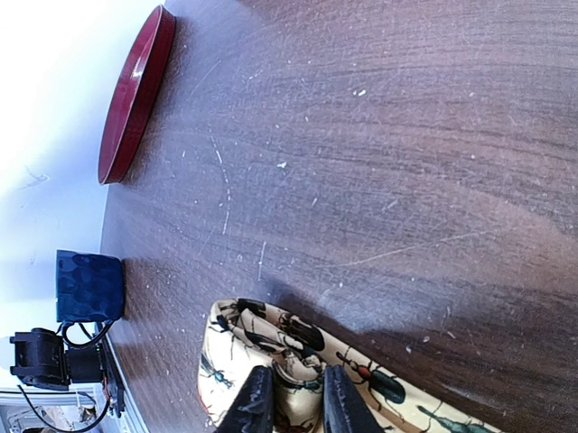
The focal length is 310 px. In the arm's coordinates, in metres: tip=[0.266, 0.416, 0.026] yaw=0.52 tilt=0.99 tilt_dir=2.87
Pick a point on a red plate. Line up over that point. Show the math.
Red plate: pixel (117, 155)
Where the gripper would land: (298, 379)
Error right in the image ~ -0.299 m
Error up in the image ~ 0.186 m
Image right, in the arm's axes = (cos(yaw), sin(yaw)) = (cos(0.52), sin(0.52)) = (0.868, 0.497)
Image up, in the arm's axes = (-sin(yaw), cos(yaw)) = (-0.497, 0.868)
Move = error right * image right + error up * image up = -0.299 * (0.868, 0.497) + 0.186 * (-0.497, 0.868) = (-0.352, 0.013) m
Target = tip + move = (0.266, 0.416) + (-0.352, 0.013) = (-0.086, 0.429) m
Length of the move = sqrt((-0.352)**2 + 0.013**2) = 0.352 m
Already lined up (within 0.02 m)? 0.352 >= 0.02, so no
